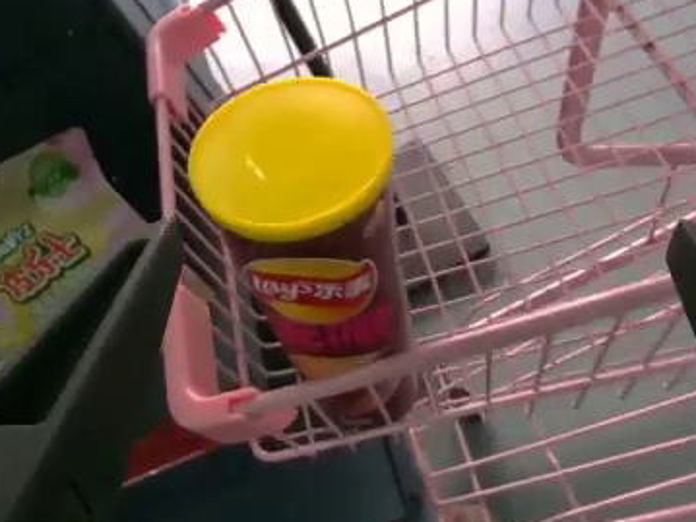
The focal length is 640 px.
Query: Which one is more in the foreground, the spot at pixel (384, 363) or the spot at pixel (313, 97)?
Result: The spot at pixel (313, 97)
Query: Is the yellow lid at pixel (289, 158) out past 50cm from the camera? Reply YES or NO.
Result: NO
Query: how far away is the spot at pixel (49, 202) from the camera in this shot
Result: 46.8cm
